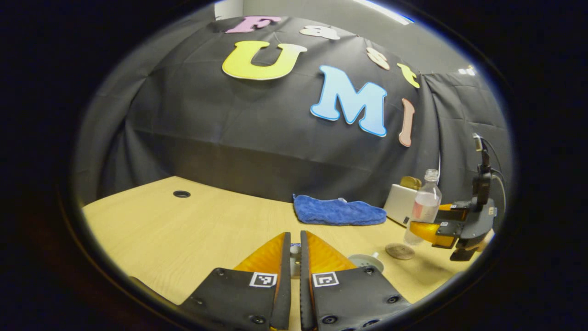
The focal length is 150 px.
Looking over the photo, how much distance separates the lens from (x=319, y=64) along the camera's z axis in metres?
0.530

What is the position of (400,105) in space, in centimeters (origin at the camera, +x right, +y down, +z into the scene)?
(60.5, -41.8, 59.5)

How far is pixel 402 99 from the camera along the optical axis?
59.3 cm

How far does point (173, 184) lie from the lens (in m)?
0.407

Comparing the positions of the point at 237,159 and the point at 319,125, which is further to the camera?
the point at 319,125

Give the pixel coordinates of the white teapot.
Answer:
[366, 262]

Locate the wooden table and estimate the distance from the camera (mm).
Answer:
[193,230], 219 mm

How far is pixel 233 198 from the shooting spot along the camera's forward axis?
0.466 m

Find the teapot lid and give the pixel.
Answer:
(295, 252)

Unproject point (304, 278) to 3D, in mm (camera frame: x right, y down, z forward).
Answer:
(6, 72, 63)

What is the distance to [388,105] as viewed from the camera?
0.588 m

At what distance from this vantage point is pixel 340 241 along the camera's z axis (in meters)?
0.320

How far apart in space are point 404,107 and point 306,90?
1.960 ft

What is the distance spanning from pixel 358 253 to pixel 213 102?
2.314 ft

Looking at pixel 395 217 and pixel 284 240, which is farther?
pixel 395 217

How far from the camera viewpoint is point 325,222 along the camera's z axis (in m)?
0.413

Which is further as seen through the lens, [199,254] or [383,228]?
[383,228]

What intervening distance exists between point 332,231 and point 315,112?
1.610ft

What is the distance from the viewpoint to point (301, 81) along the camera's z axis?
20.53 inches

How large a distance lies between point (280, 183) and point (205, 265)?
1.428ft
